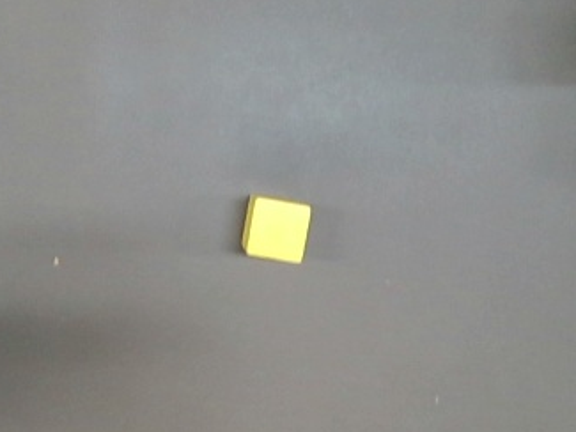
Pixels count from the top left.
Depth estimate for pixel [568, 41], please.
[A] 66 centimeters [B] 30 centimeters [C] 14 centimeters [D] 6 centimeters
[A]
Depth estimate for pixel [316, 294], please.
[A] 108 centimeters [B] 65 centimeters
[B]
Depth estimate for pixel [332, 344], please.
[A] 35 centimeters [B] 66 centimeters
[B]
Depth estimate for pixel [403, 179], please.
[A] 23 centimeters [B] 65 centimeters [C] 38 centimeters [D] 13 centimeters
[B]
